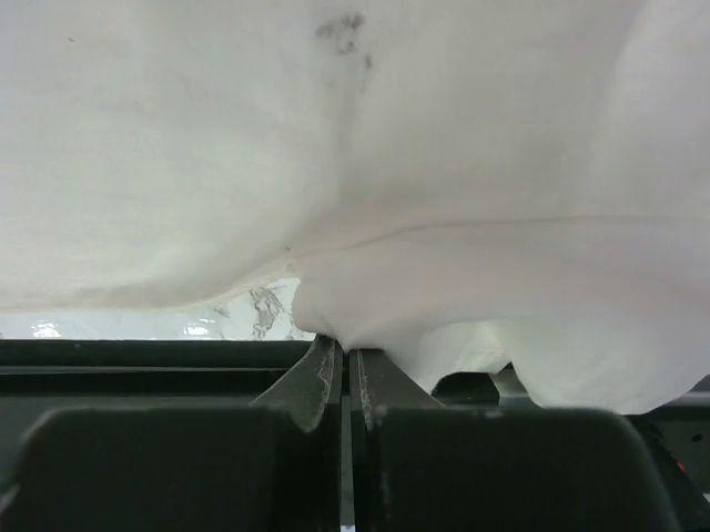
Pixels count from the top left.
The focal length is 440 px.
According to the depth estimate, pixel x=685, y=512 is 0.198 metres from the camera.
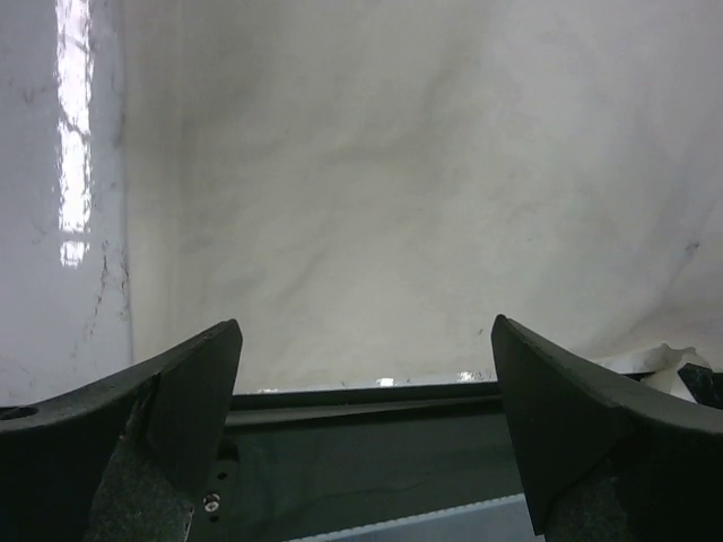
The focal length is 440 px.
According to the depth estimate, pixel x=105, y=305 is 0.211 metres from the camera.
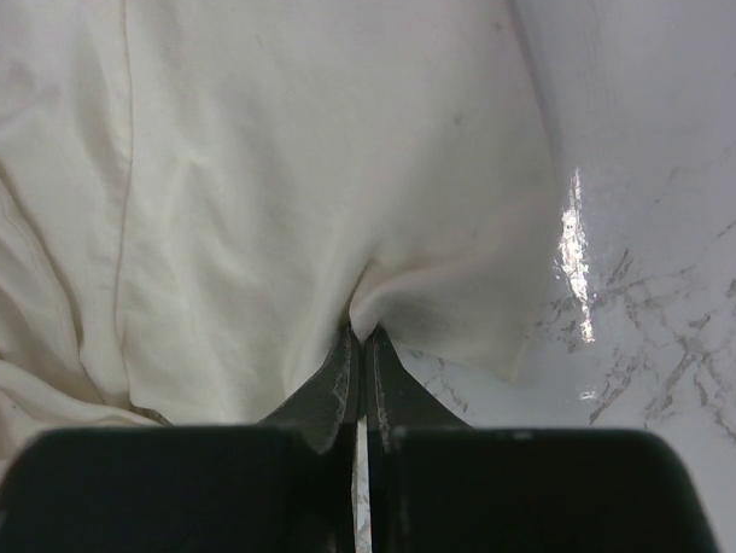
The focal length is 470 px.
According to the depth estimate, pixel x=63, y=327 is 0.183 metres from the camera.
